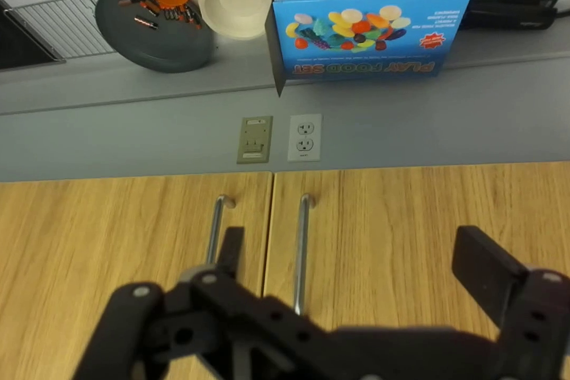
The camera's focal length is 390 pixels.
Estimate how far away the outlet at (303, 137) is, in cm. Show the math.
Actual span ≈ 6.5 cm
Opposite edges: (289, 137), (320, 138)
Span in pixels = sqrt((320 - 289)^2 + (138 - 137)^2) = 31 px
Distance = focal length * actual span / span in pixels = 390 * 6.5 / 31 = 81.8 cm
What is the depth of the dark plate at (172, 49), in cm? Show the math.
Actual span ≈ 25.5 cm
Opposite edges: (97, 24), (212, 54)
Span in pixels = sqrt((212 - 97)^2 + (54 - 24)^2) = 119 px
Distance = focal length * actual span / span in pixels = 390 * 25.5 / 119 = 83.6 cm
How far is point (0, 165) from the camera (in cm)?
104.3
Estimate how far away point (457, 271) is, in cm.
15.7
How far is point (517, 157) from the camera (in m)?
0.670
